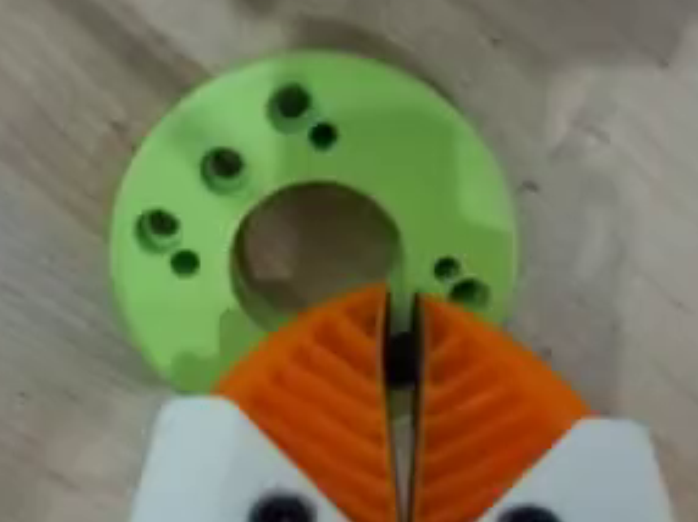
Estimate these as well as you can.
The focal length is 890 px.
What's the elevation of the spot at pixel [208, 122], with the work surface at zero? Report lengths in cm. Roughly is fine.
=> Relative to the work surface, the height of the spot at pixel [208, 122] is 4 cm.
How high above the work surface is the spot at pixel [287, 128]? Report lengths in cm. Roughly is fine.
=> The spot at pixel [287, 128] is 4 cm above the work surface.
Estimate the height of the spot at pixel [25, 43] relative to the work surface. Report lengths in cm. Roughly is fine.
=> Measured up from the work surface, the spot at pixel [25, 43] is at 0 cm.
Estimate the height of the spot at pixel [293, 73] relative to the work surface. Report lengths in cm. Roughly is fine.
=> Relative to the work surface, the height of the spot at pixel [293, 73] is 4 cm.
